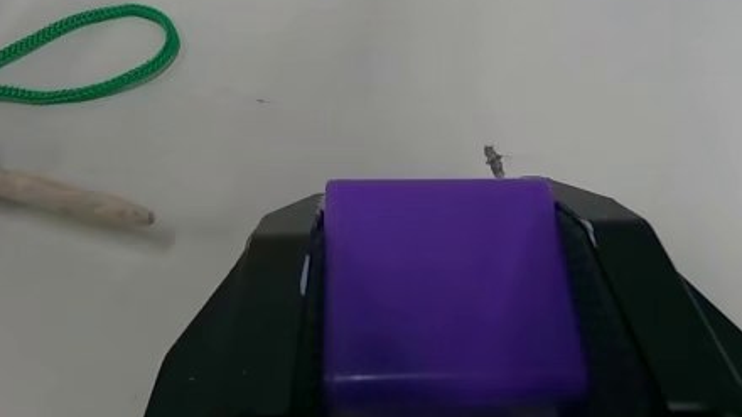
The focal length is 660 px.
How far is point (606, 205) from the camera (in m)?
0.082
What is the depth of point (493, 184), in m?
0.085
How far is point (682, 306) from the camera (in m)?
0.064
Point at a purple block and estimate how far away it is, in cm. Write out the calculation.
Position in the image: (452, 345)
Edges: (325, 322), (573, 319)
Size in the image = sqrt((573 - 325)^2 + (322 - 319)^2) = 248 px
Physical size ≈ 2.7 cm
Distance from the camera = focal length * physical size / size in the image = 660 * 2.7 / 248 = 7.2 cm
